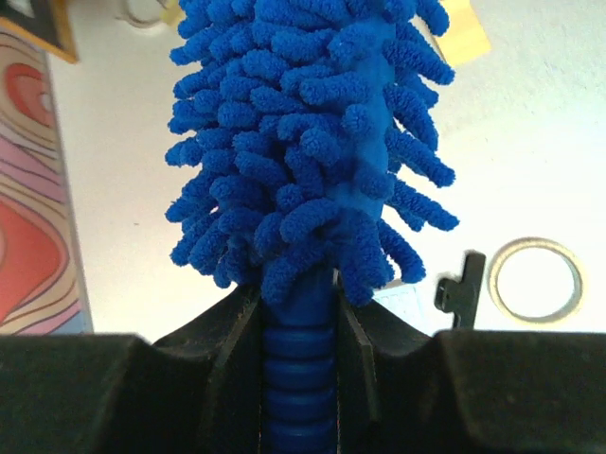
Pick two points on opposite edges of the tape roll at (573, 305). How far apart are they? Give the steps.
True size: about 9.4 cm
Edges: (489, 274), (583, 290)
Apparent size = sqrt((583 - 489)^2 + (290 - 274)^2) = 95 px
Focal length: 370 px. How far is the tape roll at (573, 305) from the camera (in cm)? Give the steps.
Distance = focal length * true size / apparent size = 370 * 9.4 / 95 = 36.6 cm
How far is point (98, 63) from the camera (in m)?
0.533
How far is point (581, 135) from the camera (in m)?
0.392
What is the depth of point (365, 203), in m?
0.105
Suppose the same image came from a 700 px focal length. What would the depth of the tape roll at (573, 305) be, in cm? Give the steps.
Distance = focal length * true size / apparent size = 700 * 9.4 / 95 = 69.3 cm
